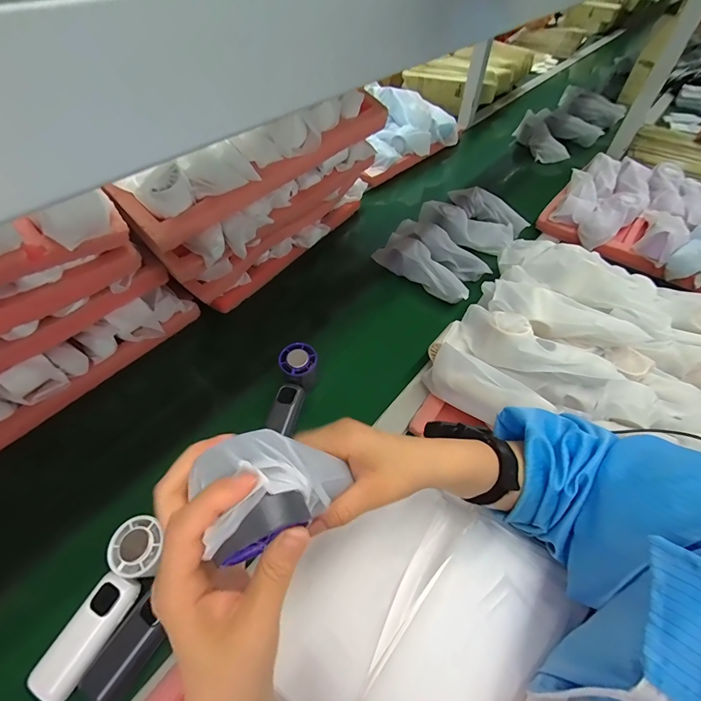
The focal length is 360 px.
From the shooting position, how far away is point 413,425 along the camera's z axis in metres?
0.486

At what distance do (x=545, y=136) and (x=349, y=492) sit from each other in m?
1.223

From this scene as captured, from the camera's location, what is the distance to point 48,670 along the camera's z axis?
13.00 inches

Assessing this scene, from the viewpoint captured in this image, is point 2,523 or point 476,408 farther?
point 2,523

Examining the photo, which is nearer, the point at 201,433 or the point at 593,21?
the point at 201,433

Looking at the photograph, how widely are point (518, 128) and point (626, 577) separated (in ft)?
3.926

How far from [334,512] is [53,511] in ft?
1.895

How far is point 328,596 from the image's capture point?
0.357 meters

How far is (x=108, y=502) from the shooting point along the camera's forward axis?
2.114 ft

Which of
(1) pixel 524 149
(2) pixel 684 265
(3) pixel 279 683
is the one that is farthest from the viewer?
(1) pixel 524 149

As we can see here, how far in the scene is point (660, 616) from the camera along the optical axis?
18.8cm

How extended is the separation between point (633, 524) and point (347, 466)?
0.220 meters

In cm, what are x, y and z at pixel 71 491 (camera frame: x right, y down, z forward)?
(-45.9, 23.2, 60.0)

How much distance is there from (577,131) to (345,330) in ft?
3.246

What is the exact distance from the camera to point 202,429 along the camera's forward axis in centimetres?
73.9

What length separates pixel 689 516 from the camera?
0.235m

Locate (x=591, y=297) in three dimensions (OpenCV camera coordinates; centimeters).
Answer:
(33.1, -7.3, 50.1)

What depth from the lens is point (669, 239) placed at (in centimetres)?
67.0

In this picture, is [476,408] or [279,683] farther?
[476,408]

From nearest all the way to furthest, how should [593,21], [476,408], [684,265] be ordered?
[476,408], [684,265], [593,21]

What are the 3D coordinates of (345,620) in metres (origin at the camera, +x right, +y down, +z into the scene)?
(-0.005, 0.257, 0.347)

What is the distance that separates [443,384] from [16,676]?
2.009 feet

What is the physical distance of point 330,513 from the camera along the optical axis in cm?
26.3
